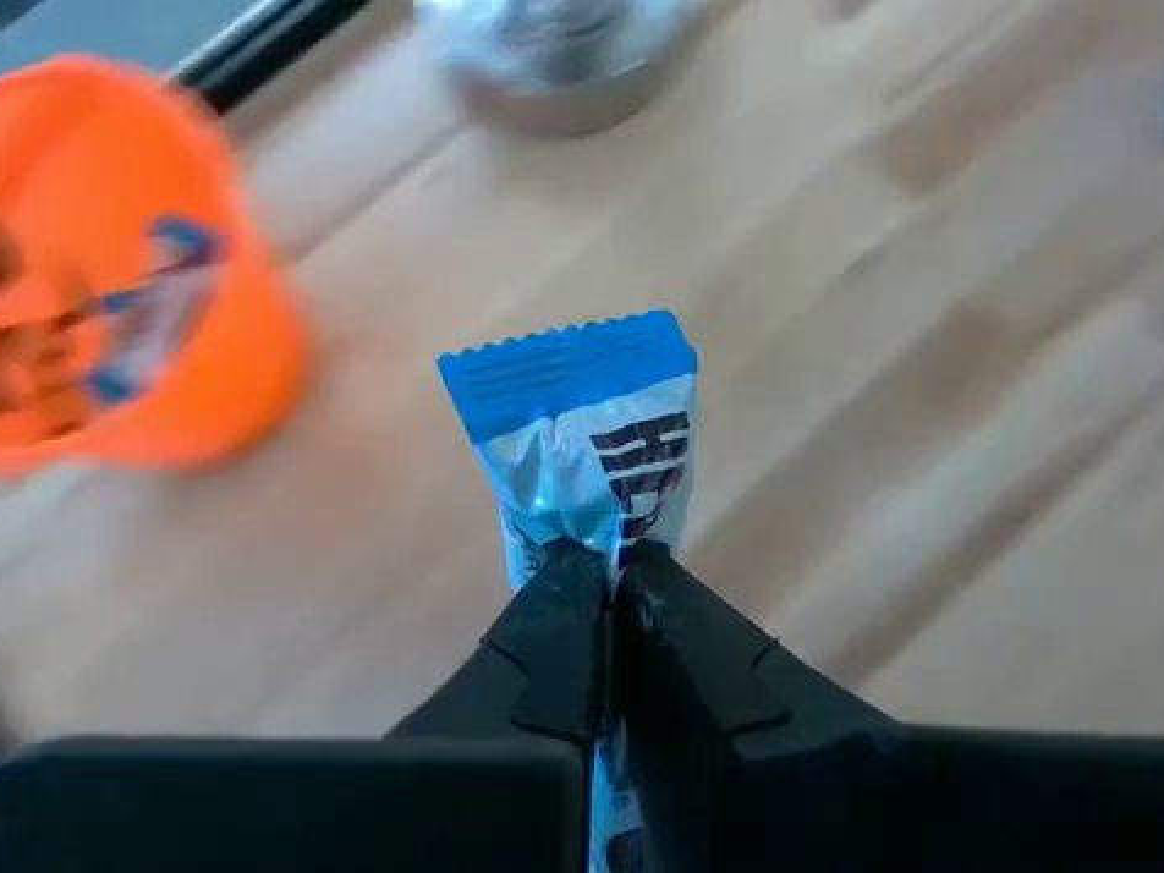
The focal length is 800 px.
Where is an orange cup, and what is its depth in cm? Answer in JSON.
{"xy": [55, 270], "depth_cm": 33.7}
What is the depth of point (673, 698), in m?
0.07
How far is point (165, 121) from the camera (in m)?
0.28
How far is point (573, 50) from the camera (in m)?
0.36
